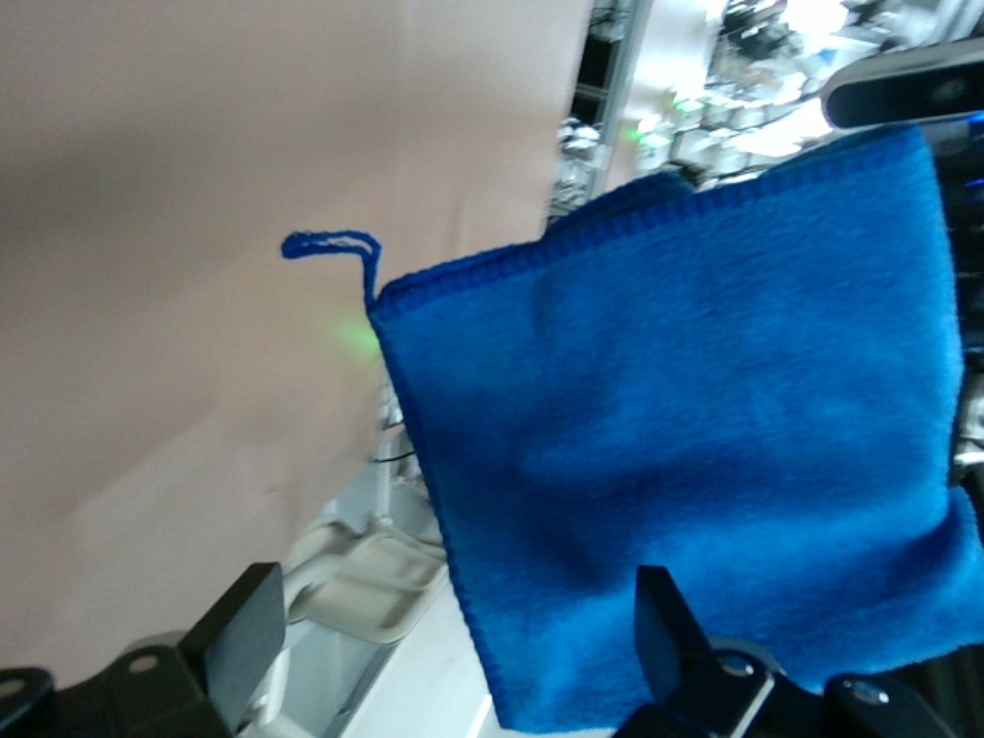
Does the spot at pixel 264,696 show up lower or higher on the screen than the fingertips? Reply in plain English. In the picture, the spot at pixel 264,696 appears lower than the fingertips.
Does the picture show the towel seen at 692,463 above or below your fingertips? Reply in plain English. The towel seen at 692,463 appears above the fingertips in the picture.
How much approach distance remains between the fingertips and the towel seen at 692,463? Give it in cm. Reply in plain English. 1.8 cm in the pointing direction.
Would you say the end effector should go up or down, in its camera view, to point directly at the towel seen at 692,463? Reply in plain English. Head up to aim at the towel seen at 692,463.
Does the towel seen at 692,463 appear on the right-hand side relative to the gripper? yes
